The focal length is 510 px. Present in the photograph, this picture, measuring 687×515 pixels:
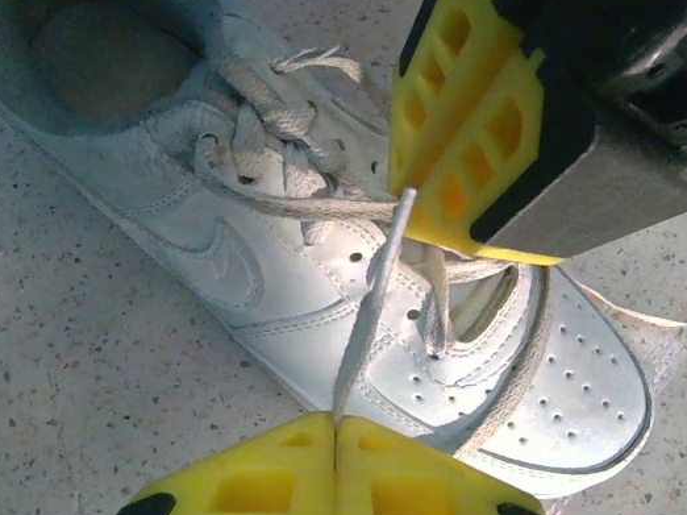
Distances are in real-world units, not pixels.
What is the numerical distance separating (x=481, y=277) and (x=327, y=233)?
0.049 metres

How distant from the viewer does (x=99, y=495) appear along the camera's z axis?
19.7cm

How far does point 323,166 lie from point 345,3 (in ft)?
0.540

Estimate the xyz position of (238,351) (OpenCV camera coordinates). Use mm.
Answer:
(-44, 39, 215)

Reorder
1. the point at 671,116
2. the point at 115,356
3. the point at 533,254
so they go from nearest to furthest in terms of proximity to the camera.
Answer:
the point at 671,116, the point at 533,254, the point at 115,356

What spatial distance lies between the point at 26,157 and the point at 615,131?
0.778ft

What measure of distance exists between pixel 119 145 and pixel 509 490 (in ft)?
0.393

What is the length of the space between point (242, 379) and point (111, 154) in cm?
11.3

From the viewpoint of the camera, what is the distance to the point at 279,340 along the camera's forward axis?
0.559ft

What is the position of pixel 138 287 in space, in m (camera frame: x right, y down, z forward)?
(-0.088, 0.013, 0.218)

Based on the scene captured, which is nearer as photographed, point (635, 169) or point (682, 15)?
point (682, 15)

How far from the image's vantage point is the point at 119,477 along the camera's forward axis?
20.0cm

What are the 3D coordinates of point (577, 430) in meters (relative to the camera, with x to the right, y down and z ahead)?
(0.075, 0.055, 0.166)

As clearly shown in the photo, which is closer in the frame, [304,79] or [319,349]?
[304,79]

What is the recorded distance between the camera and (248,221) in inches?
5.61

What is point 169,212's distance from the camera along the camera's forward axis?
146 millimetres

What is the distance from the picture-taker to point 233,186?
13.2cm

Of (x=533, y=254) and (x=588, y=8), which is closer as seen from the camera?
(x=588, y=8)

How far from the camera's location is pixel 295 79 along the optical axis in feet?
0.429

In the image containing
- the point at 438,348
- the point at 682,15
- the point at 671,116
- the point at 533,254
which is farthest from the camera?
the point at 438,348

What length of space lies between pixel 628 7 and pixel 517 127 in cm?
2.9

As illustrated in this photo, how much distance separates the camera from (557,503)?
21.2 cm

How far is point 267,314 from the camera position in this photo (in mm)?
165
